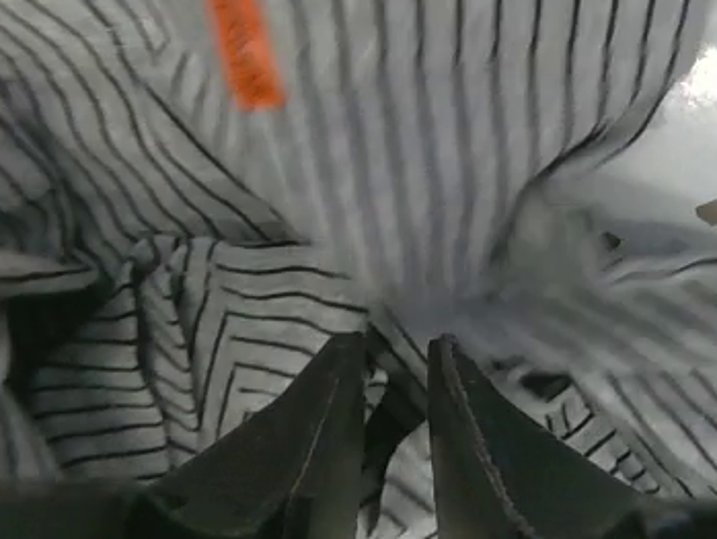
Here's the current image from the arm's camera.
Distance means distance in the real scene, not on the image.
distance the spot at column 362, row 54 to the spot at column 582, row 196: 2 inches
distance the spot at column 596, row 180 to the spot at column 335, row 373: 3 inches
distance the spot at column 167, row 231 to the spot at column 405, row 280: 2 inches
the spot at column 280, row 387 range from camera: 7 inches
